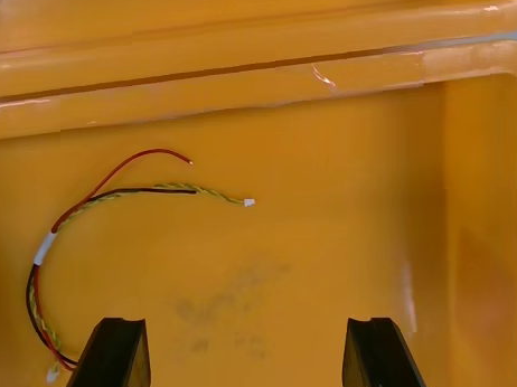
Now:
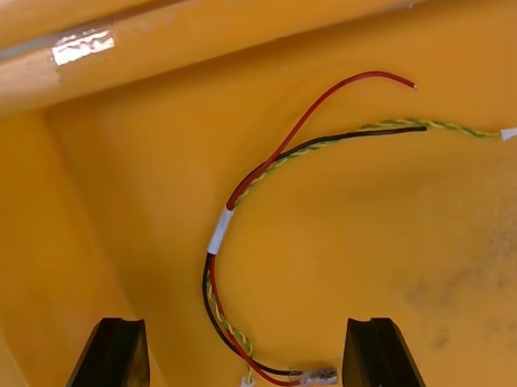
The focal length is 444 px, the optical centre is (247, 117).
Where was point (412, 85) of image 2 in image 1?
[188, 161]
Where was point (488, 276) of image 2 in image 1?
[236, 301]
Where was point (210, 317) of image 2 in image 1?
[29, 314]
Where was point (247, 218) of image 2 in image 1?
[66, 240]
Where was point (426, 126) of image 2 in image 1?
[196, 191]
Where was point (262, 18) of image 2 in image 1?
[52, 119]
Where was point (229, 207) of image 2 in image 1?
[53, 231]
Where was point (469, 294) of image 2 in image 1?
[222, 313]
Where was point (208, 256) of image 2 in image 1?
[34, 266]
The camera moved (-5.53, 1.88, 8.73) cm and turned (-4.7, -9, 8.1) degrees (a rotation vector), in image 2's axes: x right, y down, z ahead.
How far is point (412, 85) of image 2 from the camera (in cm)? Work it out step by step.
Match in image 1: (188, 161)
Lens distortion: small
Without the rotation = (188, 161) rotated by (4.7, 9, -8.1) degrees = (262, 127)
Disparity in x = 262 - 412 = -150 px
Pixels from centre = 262 - 247 = 15 px
Depth = (focal length * move right - pixels from centre * move ahead) / disparity = (444 * (-5.53) - 15 * 8.73) / (-150) = (-2455.32 - 130.95) / (-150) = -2586.27 / (-150) = 17.2 cm
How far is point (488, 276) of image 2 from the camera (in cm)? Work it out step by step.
Match in image 1: (236, 301)
Lens distortion: small
Without the rotation = (236, 301) rotated by (4.7, 9, -8.1) degrees = (328, 257)
Disparity in x = 328 - 488 = -160 px
Pixels from centre = 328 - 247 = 81 px
Depth = (focal length * move right - pixels from centre * move ahead) / disparity = (444 * (-5.53) - 81 * 8.73) / (-160) = (-2455.32 - 707.13) / (-160) = -3162.45 / (-160) = 19.8 cm
